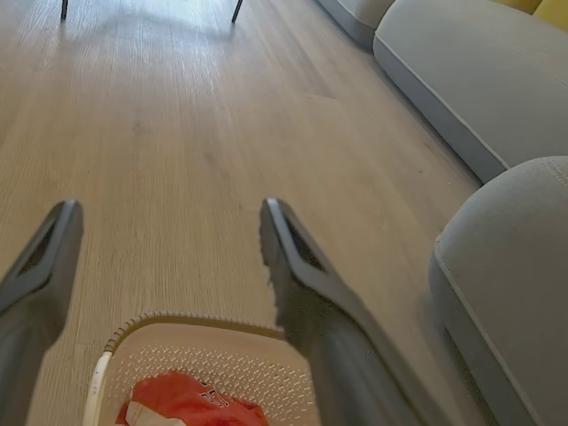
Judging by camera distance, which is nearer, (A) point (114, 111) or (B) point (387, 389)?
(B) point (387, 389)

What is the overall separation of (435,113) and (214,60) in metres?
0.70

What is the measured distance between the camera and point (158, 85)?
113.3 cm

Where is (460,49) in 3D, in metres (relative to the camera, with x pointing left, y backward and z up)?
(-0.513, -1.404, 0.486)

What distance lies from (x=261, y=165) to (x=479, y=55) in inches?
29.16

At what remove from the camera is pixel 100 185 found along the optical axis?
792 mm

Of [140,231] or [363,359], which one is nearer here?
[363,359]

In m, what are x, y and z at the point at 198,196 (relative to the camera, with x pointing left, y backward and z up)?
(0.168, -0.881, 0.032)

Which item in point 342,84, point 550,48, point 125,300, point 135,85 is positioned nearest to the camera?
point 125,300

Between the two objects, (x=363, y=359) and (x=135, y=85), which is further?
(x=135, y=85)

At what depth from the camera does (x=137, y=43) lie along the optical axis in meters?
1.27

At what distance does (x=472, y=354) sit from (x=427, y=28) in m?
1.15

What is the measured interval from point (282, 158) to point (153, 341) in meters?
0.68

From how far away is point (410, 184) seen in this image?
4.057ft

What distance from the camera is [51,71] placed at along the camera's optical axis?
1.00 meters

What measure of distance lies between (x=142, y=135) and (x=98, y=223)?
29.4 cm

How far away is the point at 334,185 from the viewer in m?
1.09

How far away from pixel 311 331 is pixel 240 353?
0.47 metres

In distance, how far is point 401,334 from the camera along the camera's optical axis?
82.8 cm

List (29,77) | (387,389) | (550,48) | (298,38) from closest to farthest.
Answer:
(387,389)
(29,77)
(550,48)
(298,38)

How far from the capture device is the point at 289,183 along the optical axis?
102.8cm

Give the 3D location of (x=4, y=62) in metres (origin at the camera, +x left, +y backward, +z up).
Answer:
(0.672, -0.951, 0.361)

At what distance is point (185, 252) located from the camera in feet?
2.50
